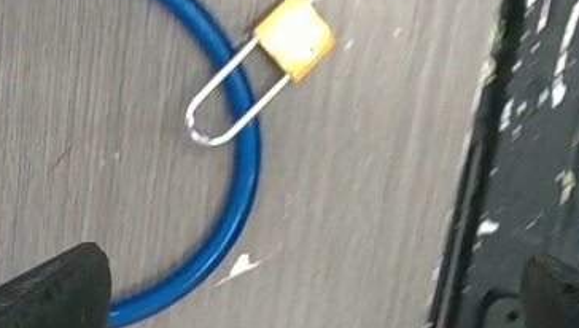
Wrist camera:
depth from camera for point [552, 317]
[mm] No need to be exact.
125 mm.
Camera-wise, point [406, 255] or point [549, 276], which is closer?
Point [549, 276].
What's the 3D distance point [549, 276] to point [363, 171], in mm? No need to be exact.
199 mm.
Distance from point [552, 317] to point [183, 309], in mm? No need to be exact.
226 mm.
Any idea how far point [312, 185] is from point [325, 218], in mm? No need to be exact.
18 mm.
Say the depth of point [312, 185]. [mm] No need to be exact.
322 mm.
